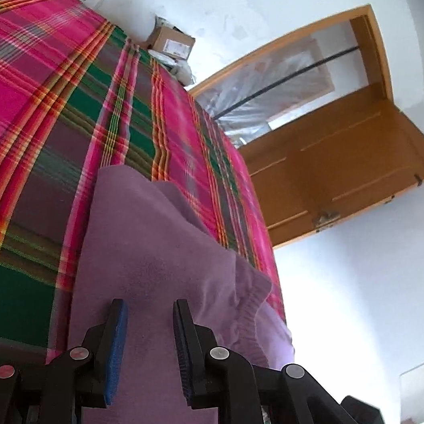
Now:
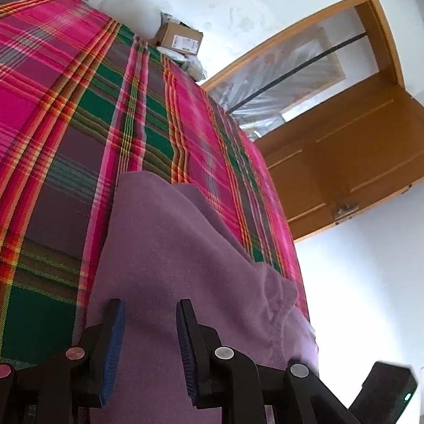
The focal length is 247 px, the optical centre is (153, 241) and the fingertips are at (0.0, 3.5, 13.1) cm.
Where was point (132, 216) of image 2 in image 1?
[112, 209]
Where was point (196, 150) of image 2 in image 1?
[178, 152]
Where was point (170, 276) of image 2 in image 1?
[150, 269]
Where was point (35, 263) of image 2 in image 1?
[18, 244]
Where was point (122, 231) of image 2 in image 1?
[103, 223]
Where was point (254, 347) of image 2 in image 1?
[229, 339]
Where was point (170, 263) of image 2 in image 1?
[150, 256]
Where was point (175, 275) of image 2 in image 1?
[155, 269]
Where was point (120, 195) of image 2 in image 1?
[100, 187]
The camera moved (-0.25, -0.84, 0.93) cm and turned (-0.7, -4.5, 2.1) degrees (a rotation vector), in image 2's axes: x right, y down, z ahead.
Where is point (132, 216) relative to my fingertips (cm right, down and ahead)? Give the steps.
In image 1: (112, 209)
Lens distortion: small
Corrected for the turn = (112, 209) rotated by (0.7, 4.5, -2.1) degrees = (130, 207)
Disparity in y = 207 - 216 = -9 px, too small to triangulate
Depth by eye ~ 14.5 cm
Right of the camera = (x - centre x) * depth / focal length = (132 - 153) * 14.5 / 247 = -1.2 cm
Down from the camera = (y - centre y) * depth / focal length = (216 - 241) * 14.5 / 247 = -1.5 cm
From the fingertips = (right, down, depth) - fingertips = (-1.2, -1.5, 14.5) - (0.0, 3.5, 13.1) = (-1.2, -5.0, 1.4) cm
Would the fingertips close on that exact spot? no
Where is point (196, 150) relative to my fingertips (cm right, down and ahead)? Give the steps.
In image 1: (178, 152)
Lens distortion: small
Corrected for the turn = (178, 152) rotated by (0.7, 4.5, -2.1) degrees = (195, 146)
Disparity in y = 146 - 150 = -4 px, too small to triangulate
Depth by eye ~ 31.4 cm
Right of the camera ~ 5.9 cm
Down from the camera ~ -12.2 cm
From the fingertips = (right, down, depth) - fingertips = (5.9, -12.2, 31.4) - (0.0, 3.5, 13.1) = (5.9, -15.7, 18.3) cm
Would the fingertips close on that exact spot? no
